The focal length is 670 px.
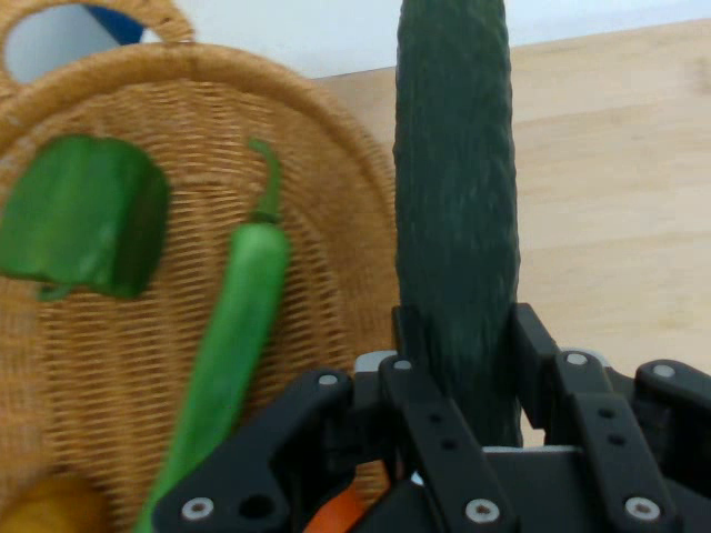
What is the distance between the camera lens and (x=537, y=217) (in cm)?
34.6

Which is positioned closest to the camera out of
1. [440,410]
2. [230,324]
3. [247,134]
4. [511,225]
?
[440,410]

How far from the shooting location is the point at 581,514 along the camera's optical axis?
101mm

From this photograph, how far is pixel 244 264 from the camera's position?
1.070ft

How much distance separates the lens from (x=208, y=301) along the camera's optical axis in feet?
1.171

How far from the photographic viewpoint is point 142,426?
1.146ft

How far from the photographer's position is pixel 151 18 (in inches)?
12.54

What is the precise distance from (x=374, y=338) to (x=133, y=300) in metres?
0.134

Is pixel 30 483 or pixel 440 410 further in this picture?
pixel 30 483

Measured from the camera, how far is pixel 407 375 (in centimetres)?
14.1

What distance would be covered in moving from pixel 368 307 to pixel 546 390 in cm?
18.5

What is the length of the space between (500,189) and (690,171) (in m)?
0.202

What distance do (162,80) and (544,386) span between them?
0.262 meters

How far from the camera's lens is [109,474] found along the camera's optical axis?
34.5 cm

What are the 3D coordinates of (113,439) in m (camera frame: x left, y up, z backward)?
(0.125, -0.089, -0.349)

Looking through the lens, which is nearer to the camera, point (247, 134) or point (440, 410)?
point (440, 410)

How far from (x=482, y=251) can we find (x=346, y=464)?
0.229 feet

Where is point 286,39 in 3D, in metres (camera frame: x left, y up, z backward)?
(0.040, 0.129, -0.385)

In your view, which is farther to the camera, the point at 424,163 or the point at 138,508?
the point at 138,508

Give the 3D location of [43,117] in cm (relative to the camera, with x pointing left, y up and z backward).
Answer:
(15.3, 7.3, -33.3)

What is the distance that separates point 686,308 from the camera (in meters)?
0.327

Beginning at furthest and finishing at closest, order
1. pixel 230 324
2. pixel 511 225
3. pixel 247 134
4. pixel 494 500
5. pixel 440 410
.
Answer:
pixel 247 134 → pixel 230 324 → pixel 511 225 → pixel 440 410 → pixel 494 500

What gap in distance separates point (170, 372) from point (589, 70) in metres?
0.272
